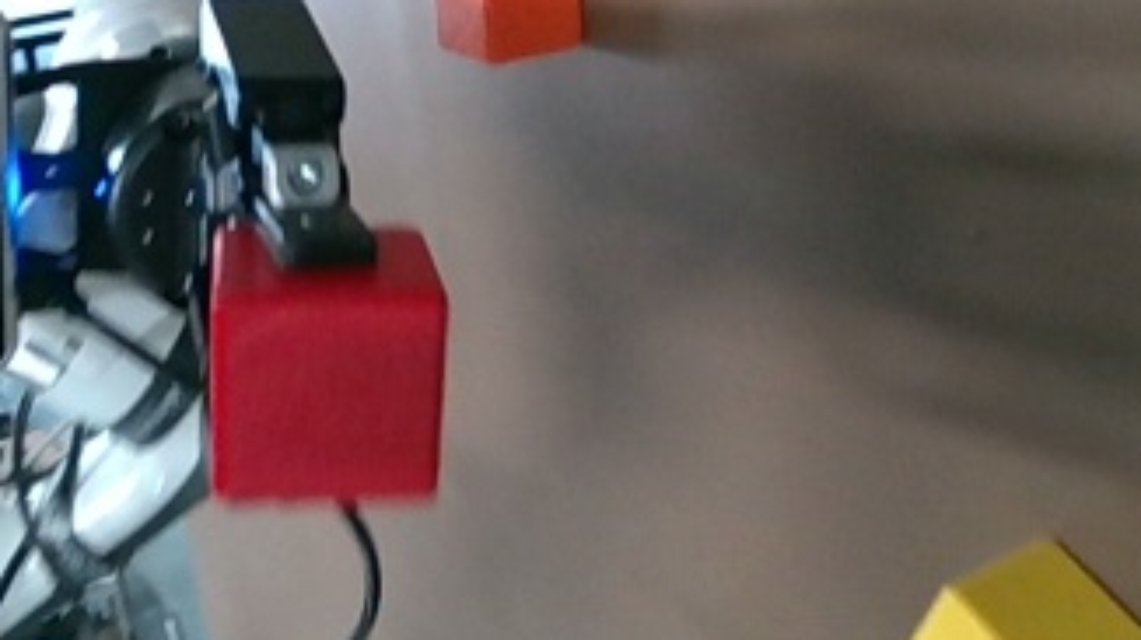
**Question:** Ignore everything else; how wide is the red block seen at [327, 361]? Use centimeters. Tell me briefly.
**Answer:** Roughly 5.9 cm.

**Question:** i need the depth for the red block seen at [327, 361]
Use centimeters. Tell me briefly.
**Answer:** Around 34.9 cm.

